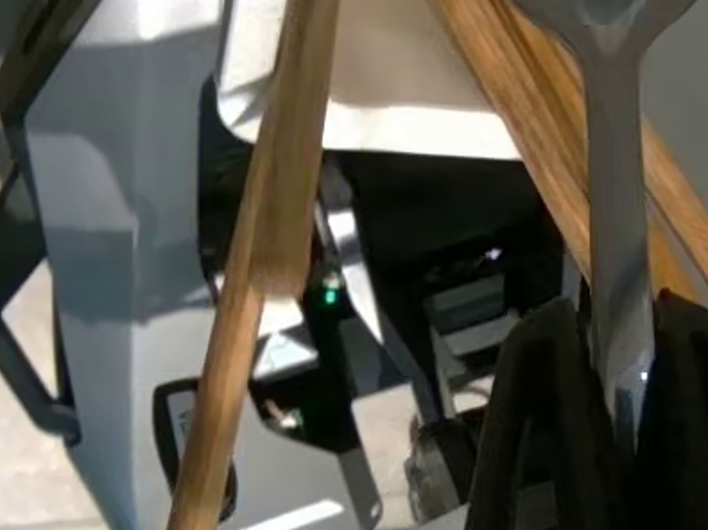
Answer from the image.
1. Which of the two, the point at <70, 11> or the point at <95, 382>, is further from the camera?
the point at <95, 382>
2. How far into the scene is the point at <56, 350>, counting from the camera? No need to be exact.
approximately 75 cm
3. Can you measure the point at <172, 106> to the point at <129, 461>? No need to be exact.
approximately 28 cm
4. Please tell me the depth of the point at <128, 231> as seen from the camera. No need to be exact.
approximately 69 cm
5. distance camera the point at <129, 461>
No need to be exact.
approximately 81 cm
